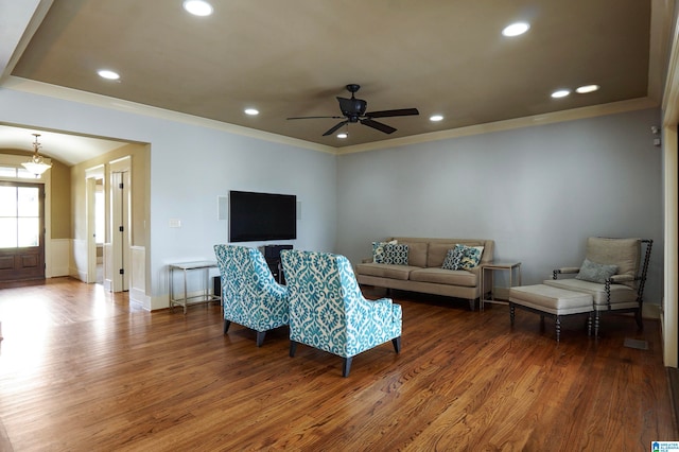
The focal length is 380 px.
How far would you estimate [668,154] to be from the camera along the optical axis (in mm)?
3227

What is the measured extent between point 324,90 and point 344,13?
5.29 feet

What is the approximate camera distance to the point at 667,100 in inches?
118

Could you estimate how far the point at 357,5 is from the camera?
265 cm

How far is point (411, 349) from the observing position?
3.65m

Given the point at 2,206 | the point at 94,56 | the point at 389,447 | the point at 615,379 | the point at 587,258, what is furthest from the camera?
the point at 2,206

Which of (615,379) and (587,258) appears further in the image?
(587,258)

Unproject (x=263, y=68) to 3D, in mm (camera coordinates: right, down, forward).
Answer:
(-753, -1564, 3732)

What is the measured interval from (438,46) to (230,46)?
5.93 feet

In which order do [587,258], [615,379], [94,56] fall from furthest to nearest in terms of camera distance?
[587,258] > [94,56] > [615,379]

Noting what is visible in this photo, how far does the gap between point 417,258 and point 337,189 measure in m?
2.51

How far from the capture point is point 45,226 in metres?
8.40

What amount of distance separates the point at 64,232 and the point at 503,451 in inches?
391

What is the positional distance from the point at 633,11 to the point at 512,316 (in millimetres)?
3181

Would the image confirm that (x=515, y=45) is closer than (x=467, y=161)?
Yes

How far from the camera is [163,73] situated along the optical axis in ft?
12.7

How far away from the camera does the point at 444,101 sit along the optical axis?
478 cm

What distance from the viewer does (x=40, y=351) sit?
11.7 ft

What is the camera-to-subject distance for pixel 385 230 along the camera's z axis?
7230 millimetres

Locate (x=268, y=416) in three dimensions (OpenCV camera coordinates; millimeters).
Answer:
(-450, 1213, 2396)

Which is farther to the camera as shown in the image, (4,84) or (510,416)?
(4,84)

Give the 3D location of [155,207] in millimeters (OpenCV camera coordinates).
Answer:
(-2543, -256, 5195)

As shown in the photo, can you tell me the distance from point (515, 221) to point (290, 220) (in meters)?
3.80
